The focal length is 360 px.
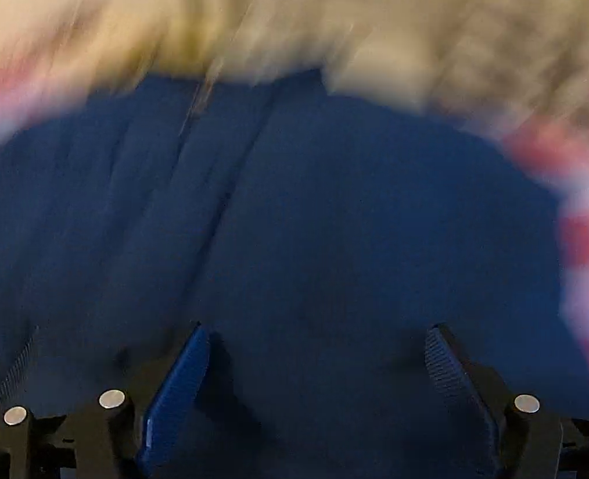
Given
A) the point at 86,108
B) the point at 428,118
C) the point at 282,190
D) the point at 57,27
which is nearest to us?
the point at 282,190

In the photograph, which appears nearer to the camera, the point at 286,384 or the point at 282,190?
the point at 286,384

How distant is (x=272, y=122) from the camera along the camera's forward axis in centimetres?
22.9

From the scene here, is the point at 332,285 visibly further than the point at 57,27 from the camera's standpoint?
No

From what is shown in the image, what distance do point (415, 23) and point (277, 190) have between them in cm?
89.8

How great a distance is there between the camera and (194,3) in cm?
83.8

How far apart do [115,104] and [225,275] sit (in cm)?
22.5

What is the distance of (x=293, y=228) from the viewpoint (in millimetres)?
165

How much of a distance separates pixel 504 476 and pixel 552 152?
313 mm

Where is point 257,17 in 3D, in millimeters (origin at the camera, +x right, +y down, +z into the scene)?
(-111, -627, 875)

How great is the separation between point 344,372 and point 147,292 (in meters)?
0.084

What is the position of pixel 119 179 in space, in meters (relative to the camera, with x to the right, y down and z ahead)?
(-0.105, -0.036, 0.196)

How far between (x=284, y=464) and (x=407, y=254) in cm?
10.2

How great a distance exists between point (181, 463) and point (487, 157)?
23.0 centimetres

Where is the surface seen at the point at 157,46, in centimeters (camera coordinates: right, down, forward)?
(-39.3, -54.1, 85.6)

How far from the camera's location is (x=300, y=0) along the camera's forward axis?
0.820 metres

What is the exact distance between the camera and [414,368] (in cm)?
12.3

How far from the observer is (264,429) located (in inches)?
4.35

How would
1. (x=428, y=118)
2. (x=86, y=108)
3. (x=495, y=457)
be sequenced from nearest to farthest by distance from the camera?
(x=495, y=457) < (x=428, y=118) < (x=86, y=108)

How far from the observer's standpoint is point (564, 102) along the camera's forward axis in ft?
1.310

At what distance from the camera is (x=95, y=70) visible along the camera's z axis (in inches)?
27.21

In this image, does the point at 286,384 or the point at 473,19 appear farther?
the point at 473,19

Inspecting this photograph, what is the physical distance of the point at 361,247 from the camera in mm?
157
